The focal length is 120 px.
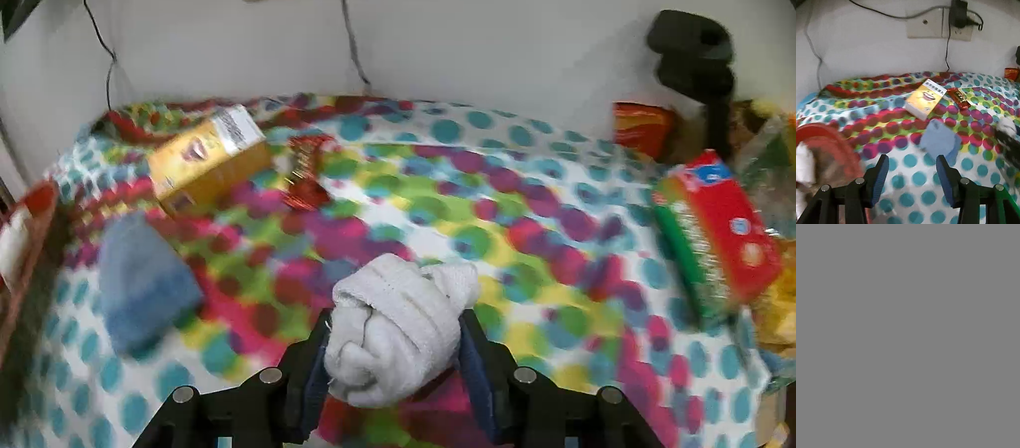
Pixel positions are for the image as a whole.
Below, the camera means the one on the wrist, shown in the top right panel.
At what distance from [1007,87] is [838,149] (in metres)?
0.516

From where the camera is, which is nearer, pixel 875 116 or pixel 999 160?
pixel 999 160

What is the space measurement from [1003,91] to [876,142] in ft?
1.282

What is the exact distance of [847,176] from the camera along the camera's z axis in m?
0.175

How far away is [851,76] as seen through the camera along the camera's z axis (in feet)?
1.074

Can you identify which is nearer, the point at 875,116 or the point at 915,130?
the point at 915,130

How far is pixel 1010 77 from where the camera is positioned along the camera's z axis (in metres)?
0.338

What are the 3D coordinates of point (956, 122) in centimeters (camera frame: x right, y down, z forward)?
(10.0, 2.0, 23.7)

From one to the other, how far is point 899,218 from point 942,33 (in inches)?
15.24

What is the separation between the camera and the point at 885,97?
292mm

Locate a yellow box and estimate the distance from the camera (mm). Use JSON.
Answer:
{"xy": [926, 99], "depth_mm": 236}

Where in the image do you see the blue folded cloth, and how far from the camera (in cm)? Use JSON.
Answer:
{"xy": [940, 142], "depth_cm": 17.8}

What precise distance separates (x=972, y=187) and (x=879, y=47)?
325 mm

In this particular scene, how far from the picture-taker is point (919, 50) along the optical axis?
293mm

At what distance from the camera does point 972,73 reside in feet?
1.132

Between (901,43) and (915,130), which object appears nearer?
(915,130)

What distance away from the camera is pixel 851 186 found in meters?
0.063

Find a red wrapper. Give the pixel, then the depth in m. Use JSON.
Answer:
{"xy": [959, 97], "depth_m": 0.255}

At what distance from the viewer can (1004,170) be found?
15.9 cm

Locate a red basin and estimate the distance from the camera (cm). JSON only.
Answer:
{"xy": [815, 138], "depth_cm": 22.7}

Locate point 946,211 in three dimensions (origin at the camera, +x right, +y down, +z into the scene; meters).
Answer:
(0.059, 0.150, 0.134)
